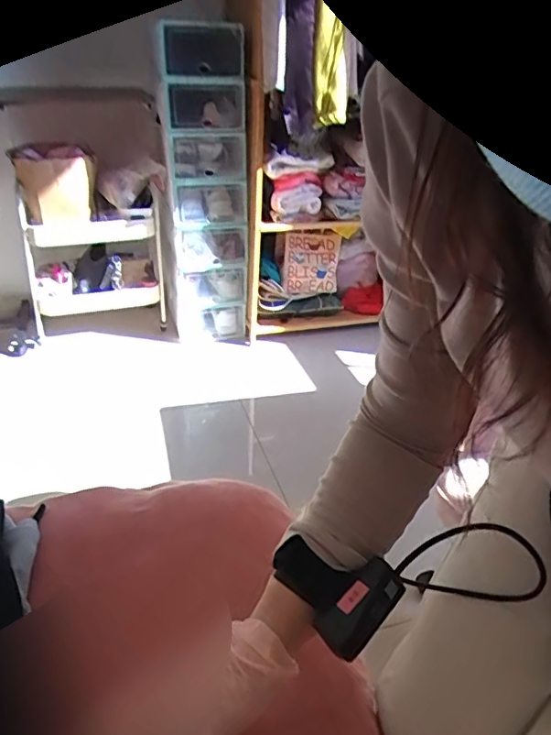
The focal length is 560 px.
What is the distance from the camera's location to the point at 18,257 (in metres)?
2.268

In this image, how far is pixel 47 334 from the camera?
1818 millimetres

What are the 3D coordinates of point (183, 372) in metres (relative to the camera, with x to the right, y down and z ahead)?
(-0.331, 0.018, 2.015)

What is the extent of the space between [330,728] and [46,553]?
1.025ft

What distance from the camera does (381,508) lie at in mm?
439

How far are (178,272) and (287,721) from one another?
1.497 meters

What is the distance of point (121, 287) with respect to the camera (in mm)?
1784

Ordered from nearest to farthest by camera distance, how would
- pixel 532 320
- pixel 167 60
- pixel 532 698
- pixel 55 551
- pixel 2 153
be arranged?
pixel 532 320
pixel 532 698
pixel 55 551
pixel 167 60
pixel 2 153

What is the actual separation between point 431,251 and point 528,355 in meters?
0.077

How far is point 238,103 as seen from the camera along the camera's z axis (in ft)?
5.329

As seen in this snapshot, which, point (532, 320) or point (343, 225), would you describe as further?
point (343, 225)

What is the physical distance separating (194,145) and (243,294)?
497 mm

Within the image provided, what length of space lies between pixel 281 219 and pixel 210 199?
9.26 inches

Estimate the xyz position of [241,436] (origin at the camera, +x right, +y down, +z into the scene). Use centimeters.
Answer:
(-12.5, 25.2, 204.4)

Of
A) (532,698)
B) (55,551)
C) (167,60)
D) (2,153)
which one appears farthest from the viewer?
(2,153)

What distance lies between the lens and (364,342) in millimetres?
1813

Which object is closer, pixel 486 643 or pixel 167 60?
pixel 486 643

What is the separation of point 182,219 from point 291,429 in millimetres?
735

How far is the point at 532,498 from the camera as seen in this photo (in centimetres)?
48.5

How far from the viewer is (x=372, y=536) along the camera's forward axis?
430 millimetres

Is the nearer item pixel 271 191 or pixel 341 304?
pixel 271 191

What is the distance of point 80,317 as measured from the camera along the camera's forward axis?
182.4 centimetres

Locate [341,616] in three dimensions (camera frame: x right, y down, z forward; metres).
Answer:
(0.046, 0.173, 0.391)
